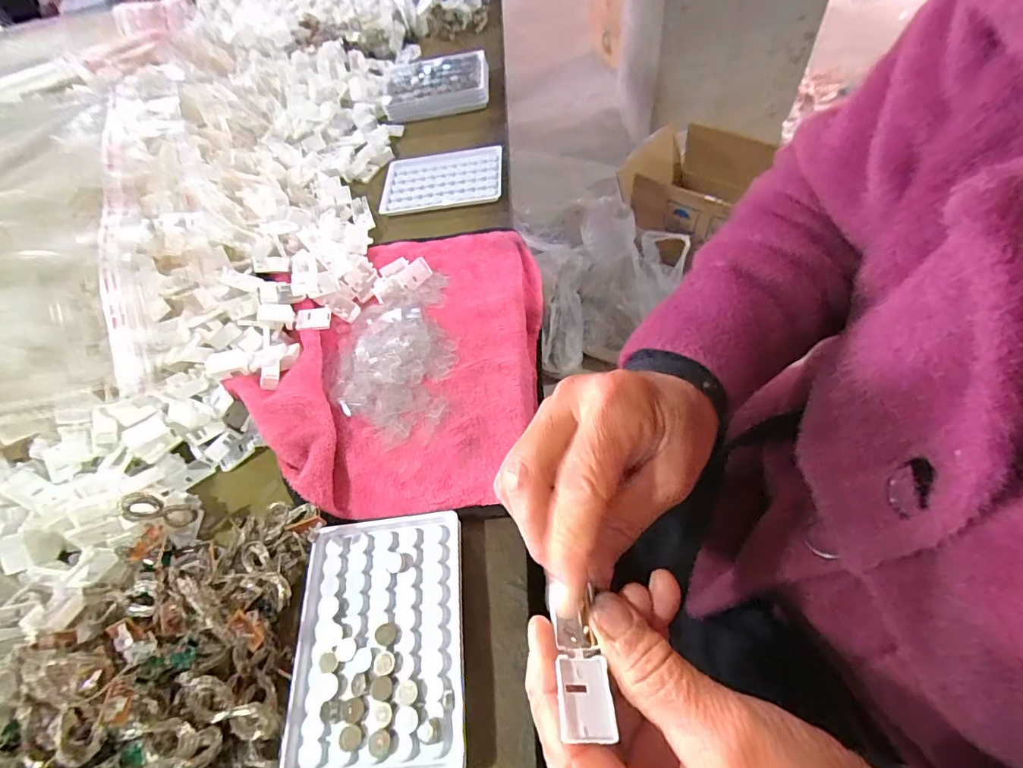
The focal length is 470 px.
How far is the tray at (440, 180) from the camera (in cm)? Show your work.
Endpoints: (382, 191), (502, 173)
Physical span: about 13.1 cm
Span in pixels = sqrt((502 - 382)^2 + (191 - 173)^2) = 121 px
Depth = focal length * physical span / span in pixels = 470 * 13.1 / 121 = 50.9 cm
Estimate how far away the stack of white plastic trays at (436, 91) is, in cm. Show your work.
Endpoints: (383, 98), (488, 79)
Physical span: about 13.6 cm
Span in pixels = sqrt((488 - 383)^2 + (98 - 79)^2) = 107 px
Depth = focal length * physical span / span in pixels = 470 * 13.6 / 107 = 59.7 cm
